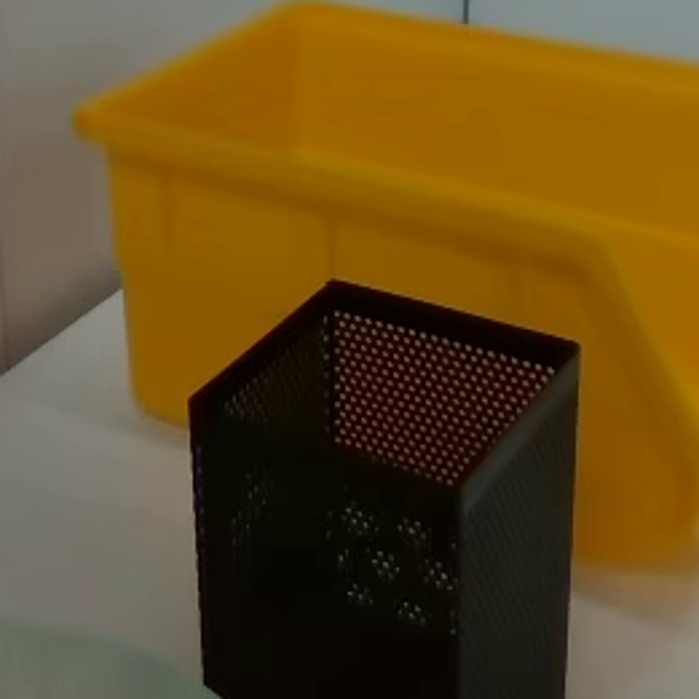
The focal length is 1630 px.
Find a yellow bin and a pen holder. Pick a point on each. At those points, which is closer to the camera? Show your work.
Yellow bin: at (488, 204), depth ≈ 45.2 cm
Pen holder: at (386, 553), depth ≈ 36.4 cm
Depths: 36.4 < 45.2
Answer: pen holder
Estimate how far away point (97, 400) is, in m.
0.59
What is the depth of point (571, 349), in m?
0.40
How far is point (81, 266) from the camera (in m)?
0.66
